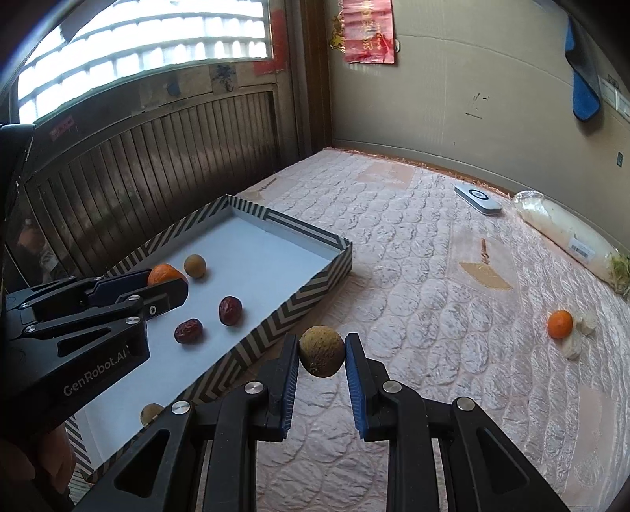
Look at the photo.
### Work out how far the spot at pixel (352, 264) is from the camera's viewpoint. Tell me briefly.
Roughly 10.4 in.

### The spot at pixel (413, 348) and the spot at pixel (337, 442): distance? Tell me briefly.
Around 3.9 in.

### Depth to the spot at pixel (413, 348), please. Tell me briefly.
About 7.4 in.

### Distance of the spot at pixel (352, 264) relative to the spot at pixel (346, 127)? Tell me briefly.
Somewhere around 26.4 in.

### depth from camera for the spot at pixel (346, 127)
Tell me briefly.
27.7 in, roughly.

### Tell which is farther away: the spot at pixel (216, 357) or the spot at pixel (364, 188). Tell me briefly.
The spot at pixel (364, 188).

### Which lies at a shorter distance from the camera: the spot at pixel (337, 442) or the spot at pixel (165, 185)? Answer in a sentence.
It looks like the spot at pixel (337, 442) is nearer.

